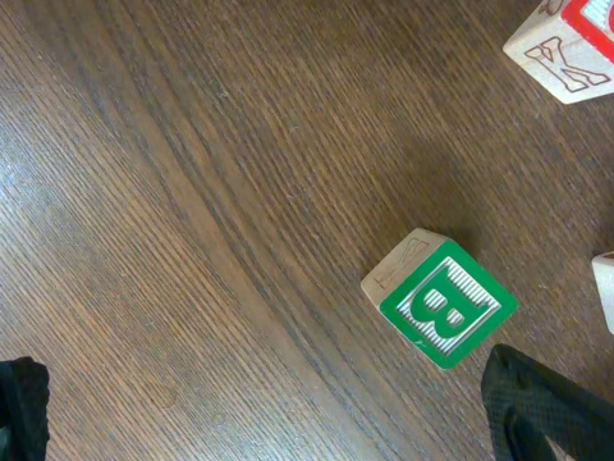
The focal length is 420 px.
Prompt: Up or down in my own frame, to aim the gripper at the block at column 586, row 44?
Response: up

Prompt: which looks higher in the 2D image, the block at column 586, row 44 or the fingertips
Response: the block at column 586, row 44

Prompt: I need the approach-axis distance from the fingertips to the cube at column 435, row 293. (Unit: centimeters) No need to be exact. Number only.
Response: 6

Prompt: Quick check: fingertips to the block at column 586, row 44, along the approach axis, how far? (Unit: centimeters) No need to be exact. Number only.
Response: 9

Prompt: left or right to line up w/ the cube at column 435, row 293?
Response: right

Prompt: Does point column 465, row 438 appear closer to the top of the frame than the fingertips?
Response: no

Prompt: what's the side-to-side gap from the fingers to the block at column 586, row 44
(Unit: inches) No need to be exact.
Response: right by 5

